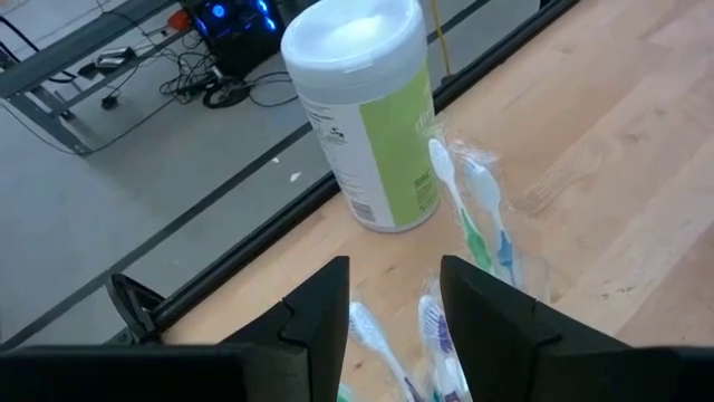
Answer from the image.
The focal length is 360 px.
Question: How far is the white lid displaced sideways from the gripper fingers? Use millimetres. Return JSON. Count right as positive.
Answer: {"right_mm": -15}

Question: How much reach is still needed along the approach axis to get level with the white lid? Use millimetres. Return JSON.
Answer: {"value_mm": 169}

Question: Does the robot need to move its hand up or down, as its camera sees things, to point at the white lid? Return JSON.
Answer: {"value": "up"}

